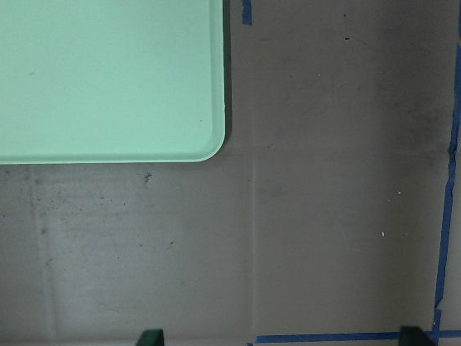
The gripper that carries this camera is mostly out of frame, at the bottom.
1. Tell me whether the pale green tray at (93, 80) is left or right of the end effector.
Going by the photo, left.
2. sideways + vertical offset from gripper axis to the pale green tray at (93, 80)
The gripper should go 18.2 centimeters to the left and 15.8 centimeters up.
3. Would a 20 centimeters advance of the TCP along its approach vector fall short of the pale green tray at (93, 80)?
Yes.
